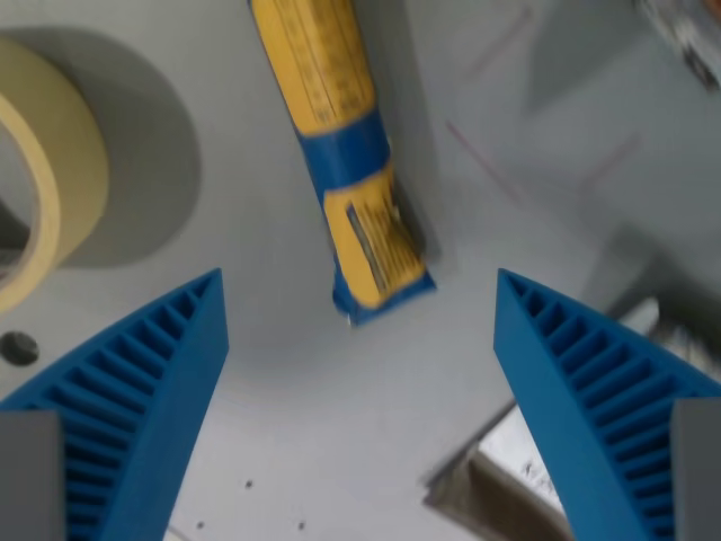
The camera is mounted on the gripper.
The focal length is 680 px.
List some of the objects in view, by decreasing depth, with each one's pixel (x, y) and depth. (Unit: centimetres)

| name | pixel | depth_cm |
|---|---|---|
| masking tape roll | [59, 139] | 23.5 |
| yellow and blue tube | [316, 51] | 22.3 |

